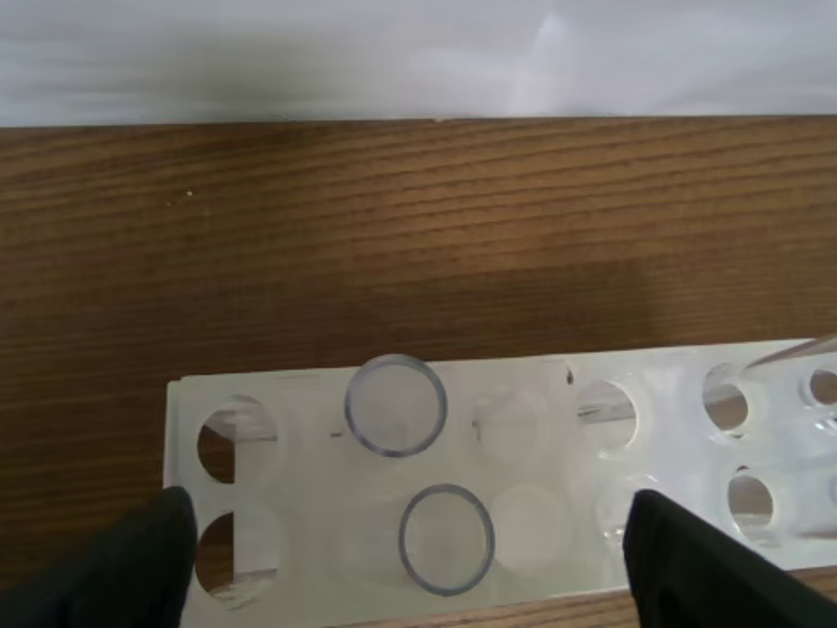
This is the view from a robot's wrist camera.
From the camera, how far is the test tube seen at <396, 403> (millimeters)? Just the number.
132
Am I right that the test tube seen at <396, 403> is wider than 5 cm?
No
